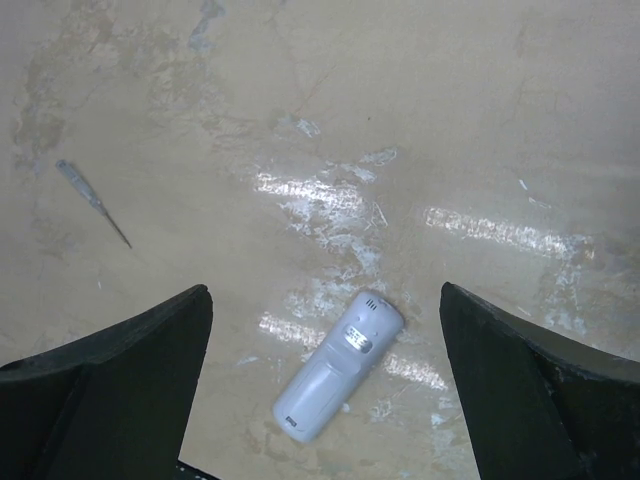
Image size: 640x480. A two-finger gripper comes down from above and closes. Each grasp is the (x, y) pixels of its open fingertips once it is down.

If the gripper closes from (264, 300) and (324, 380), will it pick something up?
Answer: No

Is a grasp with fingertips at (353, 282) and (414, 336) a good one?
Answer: No

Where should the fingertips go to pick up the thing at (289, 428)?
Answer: [[309, 340], [368, 392]]

